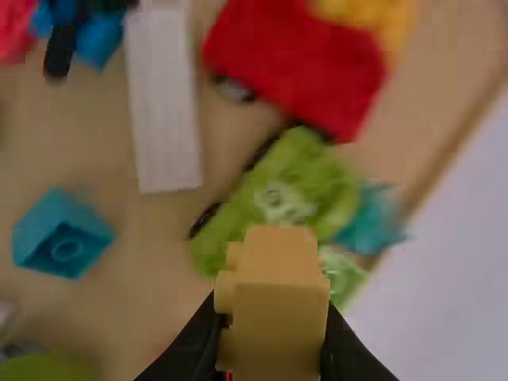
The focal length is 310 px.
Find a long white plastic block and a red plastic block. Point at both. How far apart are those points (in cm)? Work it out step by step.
Long white plastic block: at (163, 103), depth ≈ 16.3 cm
Red plastic block: at (298, 67), depth ≈ 15.6 cm
Difference in the image plane ≈ 7.3 cm
Depth difference = 16.3 - 15.6 = 0.7 cm
Total distance = sqrt(difference in the image plane^2 + depth difference^2) = sqrt(7.3^2 + 0.7^2) = 7.3 cm
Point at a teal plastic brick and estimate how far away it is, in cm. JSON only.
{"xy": [63, 234], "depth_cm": 15.5}
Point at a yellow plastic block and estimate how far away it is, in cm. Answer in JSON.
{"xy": [279, 265], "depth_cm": 6.8}
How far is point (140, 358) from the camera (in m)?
0.185
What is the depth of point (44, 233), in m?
0.145
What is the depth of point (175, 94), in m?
0.164
